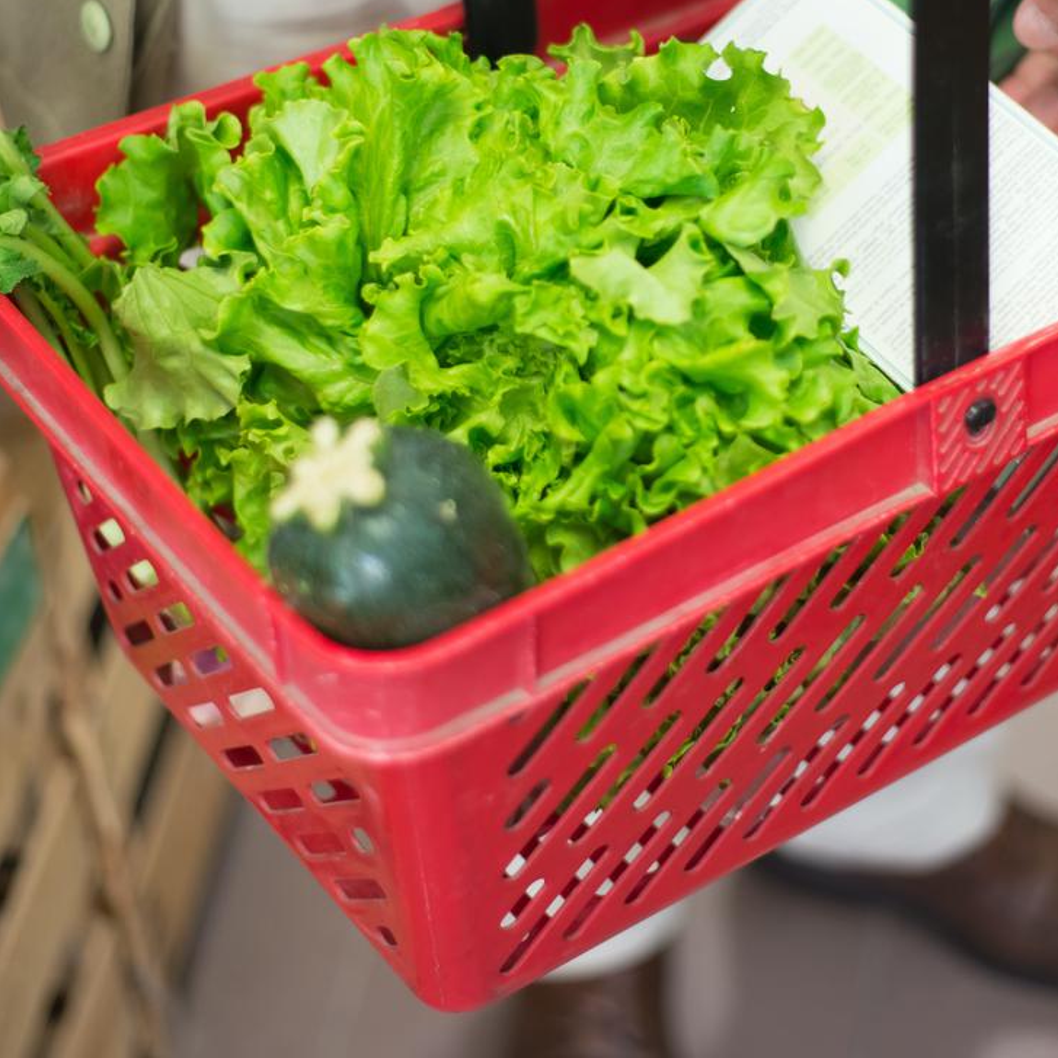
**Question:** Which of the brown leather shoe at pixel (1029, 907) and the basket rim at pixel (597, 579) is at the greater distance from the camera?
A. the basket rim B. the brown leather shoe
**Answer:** B

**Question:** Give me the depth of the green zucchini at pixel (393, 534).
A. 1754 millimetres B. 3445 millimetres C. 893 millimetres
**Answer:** C

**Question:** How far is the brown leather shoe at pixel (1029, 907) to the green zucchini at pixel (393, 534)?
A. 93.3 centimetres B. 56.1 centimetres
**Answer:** A

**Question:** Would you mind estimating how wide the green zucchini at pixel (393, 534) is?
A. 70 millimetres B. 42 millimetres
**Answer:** A

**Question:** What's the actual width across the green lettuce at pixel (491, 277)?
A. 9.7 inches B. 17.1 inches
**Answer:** A

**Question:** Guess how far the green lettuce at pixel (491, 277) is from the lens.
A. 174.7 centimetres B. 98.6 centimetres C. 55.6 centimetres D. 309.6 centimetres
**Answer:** B

